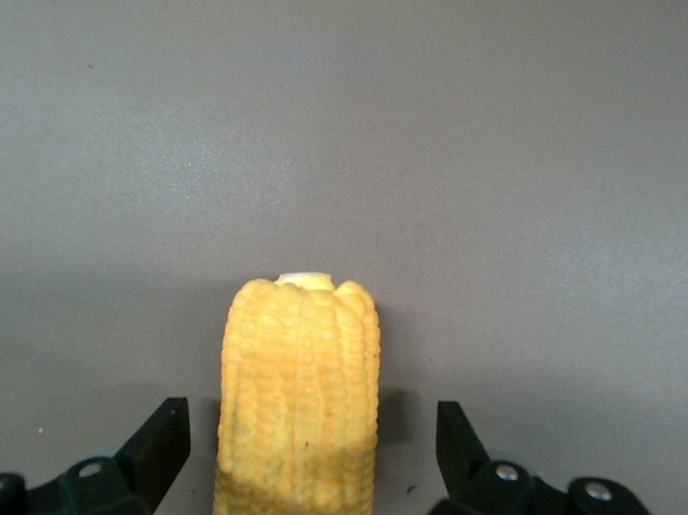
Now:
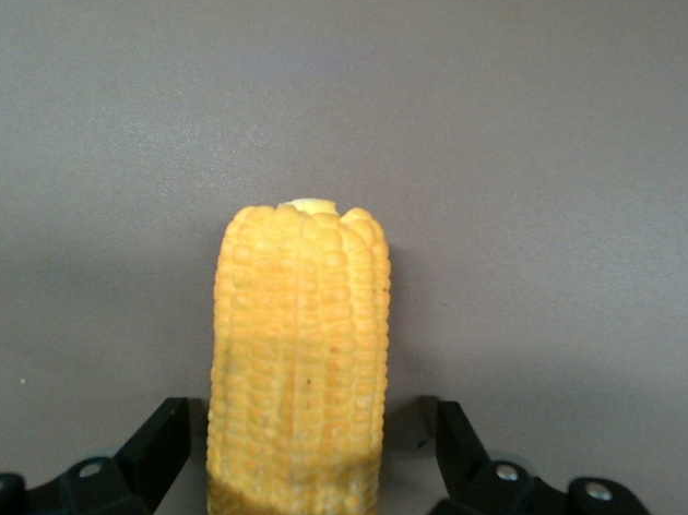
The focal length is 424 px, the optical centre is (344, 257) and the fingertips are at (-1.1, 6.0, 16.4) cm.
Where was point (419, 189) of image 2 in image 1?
[408, 253]
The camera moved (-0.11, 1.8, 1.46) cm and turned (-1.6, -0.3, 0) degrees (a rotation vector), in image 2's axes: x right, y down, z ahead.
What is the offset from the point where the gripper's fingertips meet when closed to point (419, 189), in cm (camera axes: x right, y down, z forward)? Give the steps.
In image 1: (408, 253)
Lens distortion: small
Corrected for the turn = (408, 253) rotated by (1.6, 0.3, 0) degrees = (410, 241)
Parallax in y = 241 - 189 = 52 px
Pixels from centre = 241 - 257 = -16 px
Depth = (focal length * move down - pixels from centre * move ahead) / parallax = (424 * 1.8 - (-16) * 1.46) / 52 = (763.2 - (-23.36)) / 52 = 786.56 / 52 = 15.1 cm
Right of the camera = (x - centre x) * depth / focal length = (419 - 344) * 15.1 / 424 = 2.7 cm
Down from the camera = (y - centre y) * depth / focal length = (189 - 257) * 15.1 / 424 = -2.4 cm
From the fingertips = (right, down, depth) - fingertips = (2.7, -2.4, 15.1) - (-1.1, 6.0, 16.4) = (3.8, -8.4, -1.3) cm
Between the fingers? no
